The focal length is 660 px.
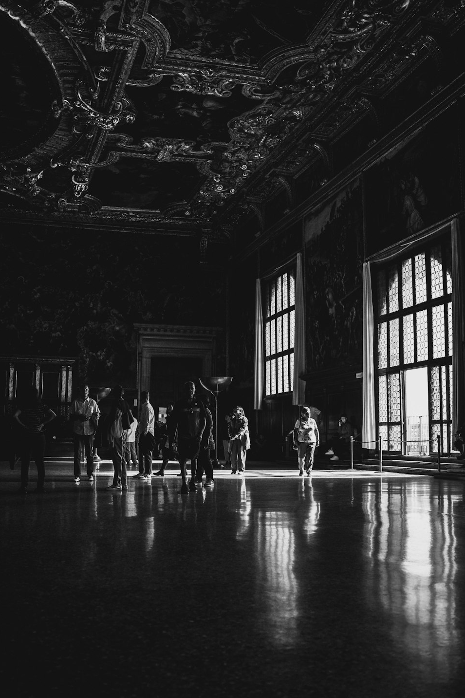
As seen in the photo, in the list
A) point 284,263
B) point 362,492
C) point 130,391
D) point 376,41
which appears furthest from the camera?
point 130,391

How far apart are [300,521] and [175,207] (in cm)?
2001

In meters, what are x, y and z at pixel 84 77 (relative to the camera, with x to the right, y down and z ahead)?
(-3.57, -6.55, 15.85)

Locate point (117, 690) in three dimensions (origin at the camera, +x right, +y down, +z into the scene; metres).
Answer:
(-0.40, 1.19, 2.28)

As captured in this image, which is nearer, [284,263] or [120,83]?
[120,83]

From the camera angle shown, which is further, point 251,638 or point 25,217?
point 25,217

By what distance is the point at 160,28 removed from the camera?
13.8 m

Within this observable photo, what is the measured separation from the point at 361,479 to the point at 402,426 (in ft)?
10.5

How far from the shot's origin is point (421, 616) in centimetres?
319

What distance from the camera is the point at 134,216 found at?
2600 cm

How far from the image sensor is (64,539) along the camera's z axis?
5476 mm

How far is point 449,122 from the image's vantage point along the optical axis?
1338 cm

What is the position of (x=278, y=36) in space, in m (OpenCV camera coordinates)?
(0.99, -6.66, 14.04)

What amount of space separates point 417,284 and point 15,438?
941cm

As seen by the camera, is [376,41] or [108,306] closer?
[376,41]

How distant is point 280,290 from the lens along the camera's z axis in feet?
76.6

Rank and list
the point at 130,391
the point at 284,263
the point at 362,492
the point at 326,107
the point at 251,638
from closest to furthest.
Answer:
the point at 251,638, the point at 362,492, the point at 326,107, the point at 284,263, the point at 130,391

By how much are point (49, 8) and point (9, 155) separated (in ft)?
26.3

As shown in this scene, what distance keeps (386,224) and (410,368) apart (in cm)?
352

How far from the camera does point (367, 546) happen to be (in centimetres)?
516

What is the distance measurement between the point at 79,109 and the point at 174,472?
9.97m

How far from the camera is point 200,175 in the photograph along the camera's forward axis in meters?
22.4

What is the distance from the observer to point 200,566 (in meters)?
4.41
